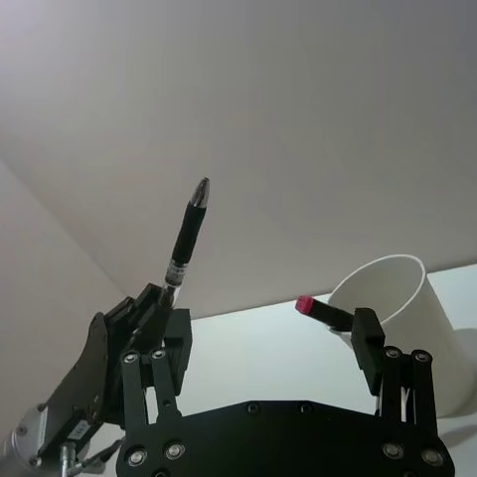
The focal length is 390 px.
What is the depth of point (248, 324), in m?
0.672
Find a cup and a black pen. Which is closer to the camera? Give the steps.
Cup: pixel (392, 285), depth ≈ 34.0 cm
Black pen: pixel (196, 209), depth ≈ 21.2 cm
Depths: 21.2 < 34.0
Answer: black pen
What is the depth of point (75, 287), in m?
0.932
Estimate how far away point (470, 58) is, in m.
0.322
